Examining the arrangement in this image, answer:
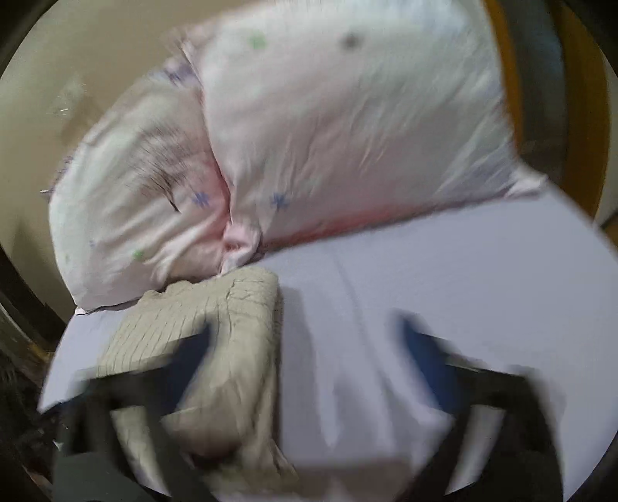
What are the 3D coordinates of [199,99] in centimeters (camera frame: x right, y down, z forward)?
(-15.5, -22.0, 26.1)

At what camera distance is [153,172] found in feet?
0.857

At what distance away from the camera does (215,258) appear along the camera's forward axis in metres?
0.323

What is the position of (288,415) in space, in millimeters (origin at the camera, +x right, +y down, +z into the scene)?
(-15, 131, 158)

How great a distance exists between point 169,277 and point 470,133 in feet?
1.497

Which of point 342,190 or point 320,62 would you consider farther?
point 342,190

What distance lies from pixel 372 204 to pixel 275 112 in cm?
15.0

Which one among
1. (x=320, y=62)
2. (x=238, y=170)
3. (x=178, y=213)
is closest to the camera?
(x=320, y=62)

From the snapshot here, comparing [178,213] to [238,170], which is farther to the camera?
[178,213]

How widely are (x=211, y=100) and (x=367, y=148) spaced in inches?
7.95

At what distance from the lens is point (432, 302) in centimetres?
19.0

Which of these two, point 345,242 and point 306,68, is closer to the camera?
point 306,68

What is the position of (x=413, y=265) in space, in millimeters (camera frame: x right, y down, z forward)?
(108, 13, 225)

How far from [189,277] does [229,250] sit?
0.269 ft

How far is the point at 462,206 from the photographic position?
257 mm

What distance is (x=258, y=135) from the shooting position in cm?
22.5

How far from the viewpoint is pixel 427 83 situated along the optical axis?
17.9 cm

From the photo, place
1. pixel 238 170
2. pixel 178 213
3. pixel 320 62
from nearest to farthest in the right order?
pixel 320 62
pixel 238 170
pixel 178 213

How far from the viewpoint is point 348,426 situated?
0.461 feet

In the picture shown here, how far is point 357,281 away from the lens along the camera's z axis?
23.5 cm

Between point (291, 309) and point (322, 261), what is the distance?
0.067 metres

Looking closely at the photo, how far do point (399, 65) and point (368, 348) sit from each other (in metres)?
0.275

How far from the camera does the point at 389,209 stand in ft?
0.899
